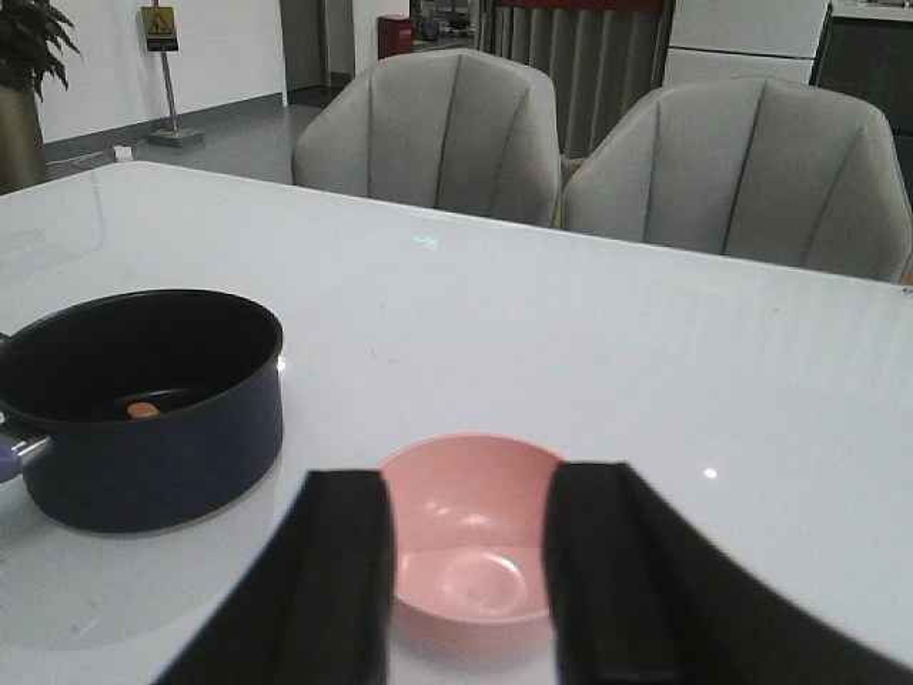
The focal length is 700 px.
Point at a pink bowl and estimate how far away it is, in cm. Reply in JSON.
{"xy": [467, 491], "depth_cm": 41.8}
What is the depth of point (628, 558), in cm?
8.5
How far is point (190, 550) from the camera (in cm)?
40.7
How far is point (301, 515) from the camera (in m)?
0.096
